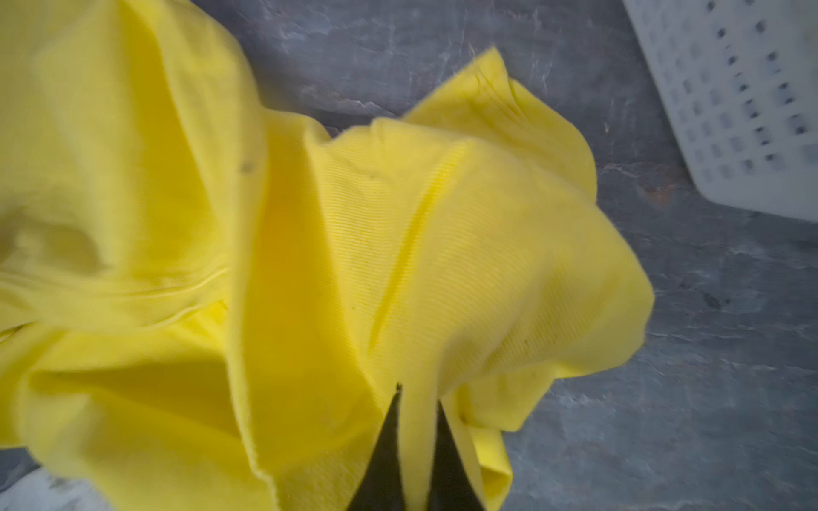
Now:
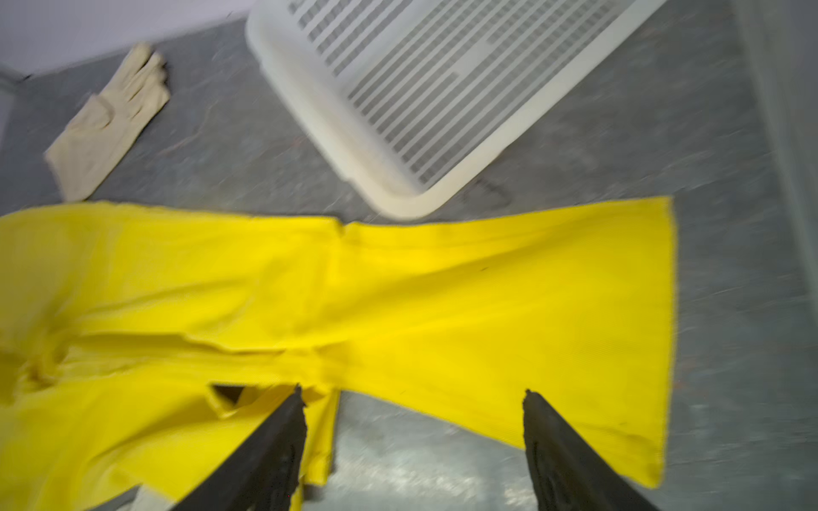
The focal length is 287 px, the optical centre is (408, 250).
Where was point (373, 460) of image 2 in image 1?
out of view
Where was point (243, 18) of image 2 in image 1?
out of view
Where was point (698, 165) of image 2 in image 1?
out of view
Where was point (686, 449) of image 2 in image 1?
out of view
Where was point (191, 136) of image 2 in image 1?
out of view
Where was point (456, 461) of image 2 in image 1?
out of view
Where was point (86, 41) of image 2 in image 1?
out of view
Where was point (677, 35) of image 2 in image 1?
out of view
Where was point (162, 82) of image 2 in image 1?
out of view
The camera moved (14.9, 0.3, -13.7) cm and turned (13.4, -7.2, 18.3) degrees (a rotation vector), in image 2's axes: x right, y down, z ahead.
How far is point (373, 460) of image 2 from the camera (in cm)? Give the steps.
Match in image 1: out of view, so can't triangulate
Depth ~ 26.6 cm
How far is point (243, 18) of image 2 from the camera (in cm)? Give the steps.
Match in image 1: out of view, so can't triangulate
Depth ~ 42.0 cm
